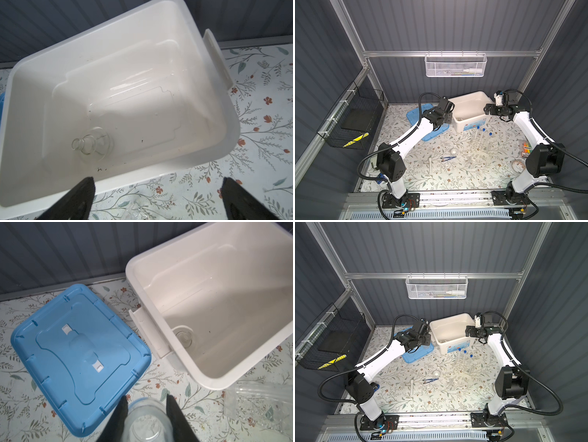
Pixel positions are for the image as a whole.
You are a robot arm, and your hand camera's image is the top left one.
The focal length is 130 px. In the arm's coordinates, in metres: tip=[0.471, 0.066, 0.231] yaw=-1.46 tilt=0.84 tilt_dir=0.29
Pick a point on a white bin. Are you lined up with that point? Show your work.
White bin: pixel (28, 76)
Going straight down, the gripper lands at: (165, 178)
Gap right in the picture: about -0.264 m
Gap up in the picture: about 0.161 m
Picture right, in the arm's axes = (cos(yaw), sin(yaw)) = (cos(-1.46), sin(-1.46)) = (0.111, -0.994)
Picture up, in the arm's axes = (-sin(yaw), cos(yaw)) = (0.994, 0.111)
Move = gap right * picture right + gap up * picture up = -0.264 * (0.111, -0.994) + 0.161 * (0.994, 0.111) = (0.131, 0.280) m
Goal = tip + move = (0.471, 0.066) + (0.131, 0.280) = (0.602, 0.346) m
Length of the move = sqrt(0.131^2 + 0.280^2) = 0.309 m
Lined up (within 0.02 m)? 0.309 >= 0.02, so no
